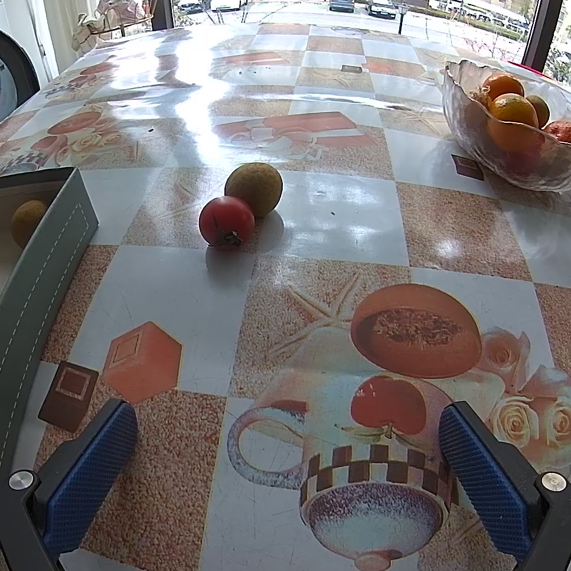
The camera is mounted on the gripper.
- the red tomato at (x=225, y=221) width: 22 mm.
